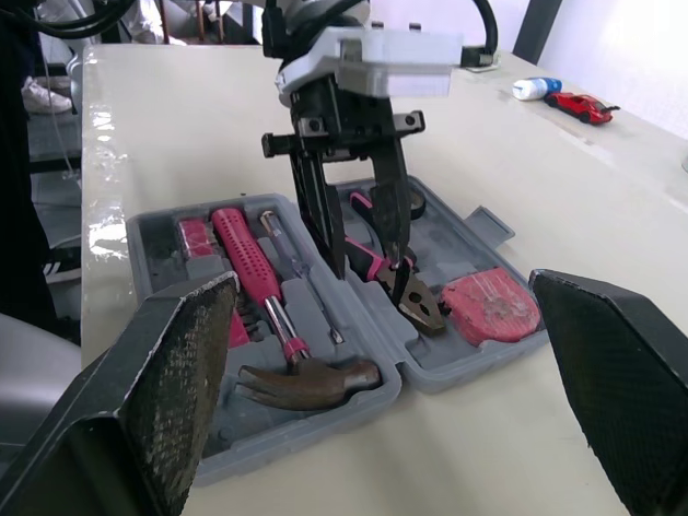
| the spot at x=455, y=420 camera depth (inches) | 9.3 |
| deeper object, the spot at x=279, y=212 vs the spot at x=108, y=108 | spot at x=108, y=108 |
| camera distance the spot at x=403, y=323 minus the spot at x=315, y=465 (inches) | 2.2 |
